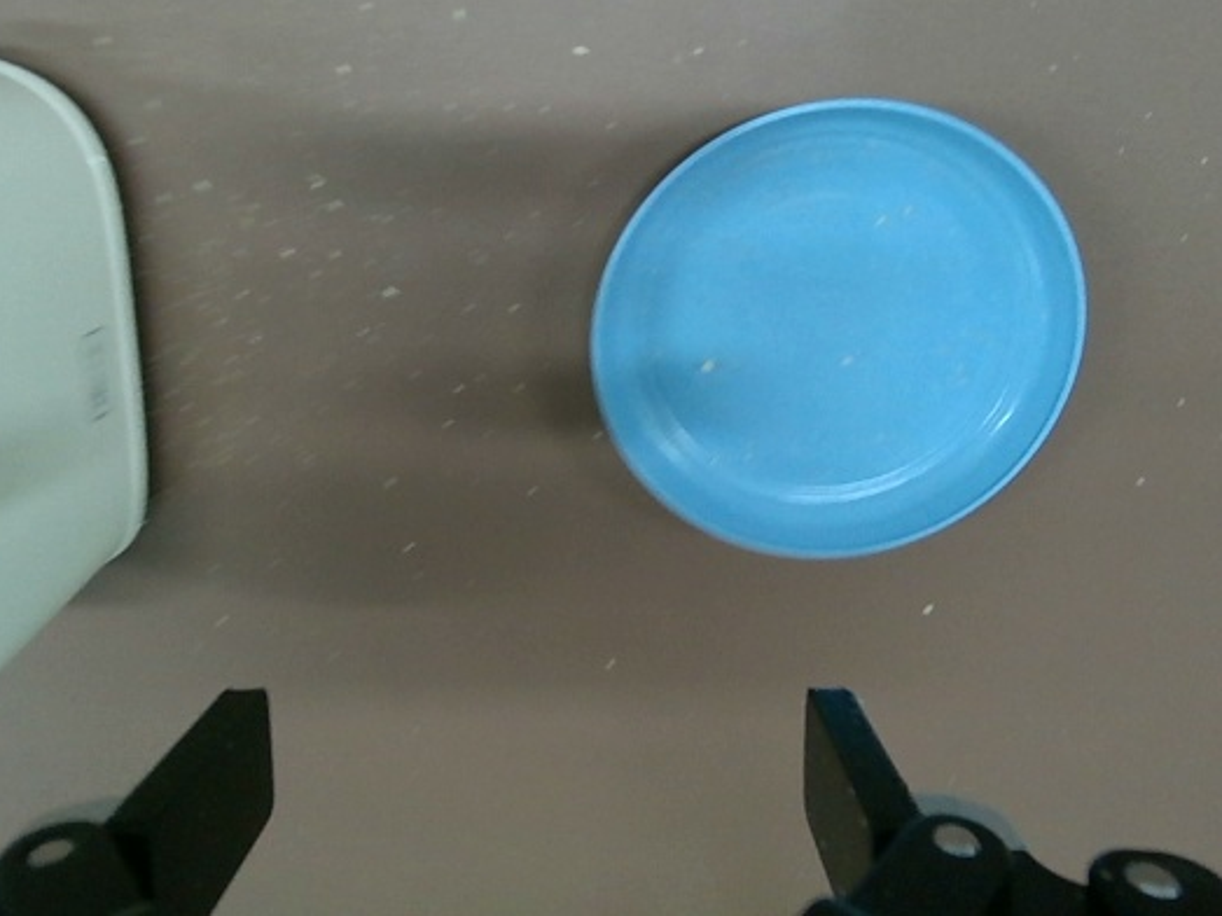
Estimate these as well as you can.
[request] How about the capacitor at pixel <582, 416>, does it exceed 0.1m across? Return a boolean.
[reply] no capacitor visible
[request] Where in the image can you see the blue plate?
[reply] <842, 328>
